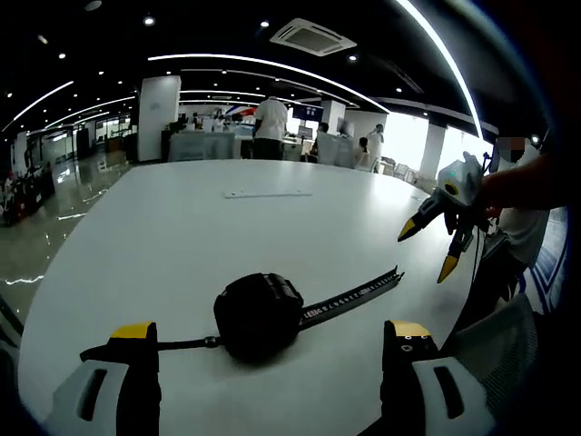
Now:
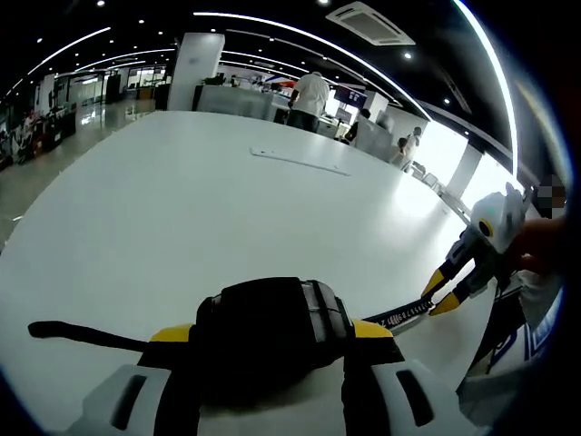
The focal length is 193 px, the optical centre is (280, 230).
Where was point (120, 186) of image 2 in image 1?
[130, 243]
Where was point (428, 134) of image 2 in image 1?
[390, 127]
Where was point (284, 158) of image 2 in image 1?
[255, 193]
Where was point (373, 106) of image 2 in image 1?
[332, 115]
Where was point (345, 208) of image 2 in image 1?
[311, 224]
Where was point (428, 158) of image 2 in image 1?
[395, 150]
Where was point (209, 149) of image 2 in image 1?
[192, 199]
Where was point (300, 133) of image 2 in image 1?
[267, 164]
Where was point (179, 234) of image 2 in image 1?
[190, 270]
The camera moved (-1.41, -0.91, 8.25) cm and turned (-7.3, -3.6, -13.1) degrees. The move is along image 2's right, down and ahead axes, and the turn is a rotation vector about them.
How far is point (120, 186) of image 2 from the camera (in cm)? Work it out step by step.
Same point in image 1: (130, 243)
Lens distortion: too large to triangulate
Depth by eye: about 21.3 cm
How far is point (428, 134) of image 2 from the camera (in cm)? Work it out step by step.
Same point in image 1: (390, 127)
Lens distortion: too large to triangulate
Depth by eye: about 390.1 cm
